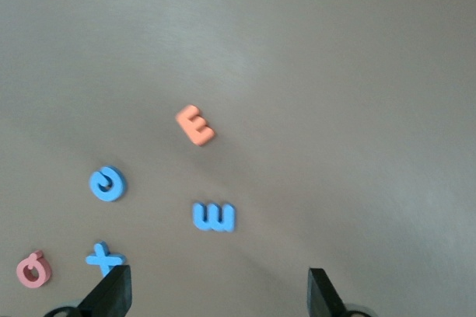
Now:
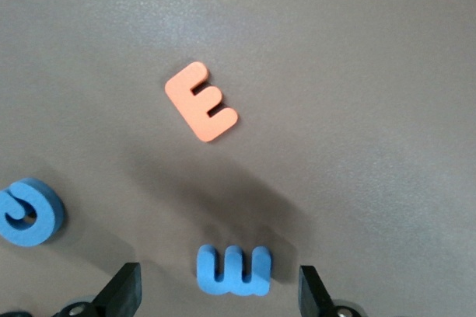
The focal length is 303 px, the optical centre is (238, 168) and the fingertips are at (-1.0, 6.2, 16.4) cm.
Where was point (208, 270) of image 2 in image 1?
[200, 216]
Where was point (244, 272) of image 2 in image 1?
[220, 217]
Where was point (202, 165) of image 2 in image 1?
[194, 157]
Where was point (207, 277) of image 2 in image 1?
[199, 219]
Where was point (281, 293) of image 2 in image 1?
[241, 231]
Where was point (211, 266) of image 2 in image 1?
[202, 213]
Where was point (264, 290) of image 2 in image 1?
[231, 228]
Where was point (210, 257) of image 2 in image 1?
[201, 208]
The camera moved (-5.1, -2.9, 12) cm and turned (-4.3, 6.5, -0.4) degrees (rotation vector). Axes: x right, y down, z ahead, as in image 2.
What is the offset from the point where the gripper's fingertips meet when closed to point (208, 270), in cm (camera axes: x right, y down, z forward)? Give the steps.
Same point in image 1: (200, 216)
Lens distortion: small
With the camera's turn undone = (200, 216) rotated by (4.3, -6.5, 0.4) degrees = (165, 193)
Parallax in y = 193 − 270 = -77 px
Pixels from centre = 193 − 168 = 25 px
Depth = (focal length × move down − pixels from centre × move ahead) ÷ parallax = (303 × (-2.9) − 25 × 12) ÷ (-77) = (-878.7 − 300) ÷ (-77) = -1178.7 ÷ (-77) = 15.3 cm
Right of the camera = (x − centre x) × depth ÷ focal length = (208 − 238) × 15.3 ÷ 303 = -1.5 cm
Down from the camera = (y − centre y) × depth ÷ focal length = (270 − 168) × 15.3 ÷ 303 = 5.2 cm
Offset = (right, down, depth) − fingertips = (-1.5, 5.2, 15.3) − (-1.0, 6.2, 16.4) = (-0.5, -1.0, -1.1) cm
Between the fingers? maybe
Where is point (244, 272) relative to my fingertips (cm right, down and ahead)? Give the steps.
Same point in image 1: (220, 217)
Lens distortion: small
With the camera's turn undone = (220, 217) rotated by (4.3, -6.5, 0.4) degrees = (185, 194)
Parallax in y = 194 − 272 = -78 px
Pixels from centre = 194 − 168 = 26 px
Depth = (focal length × move down − pixels from centre × move ahead) ÷ parallax = (303 × (-2.9) − 26 × 12) ÷ (-78) = (-878.7 − 312) ÷ (-78) = -1190.7 ÷ (-78) = 15.3 cm
Right of the camera = (x − centre x) × depth ÷ focal length = (244 − 238) × 15.3 ÷ 303 = 0.3 cm
Down from the camera = (y − centre y) × depth ÷ focal length = (272 − 168) × 15.3 ÷ 303 = 5.3 cm
Offset = (right, down, depth) − fingertips = (0.3, 5.3, 15.3) − (-1.0, 6.2, 16.4) = (1.3, -0.9, -1.1) cm
Between the fingers? maybe
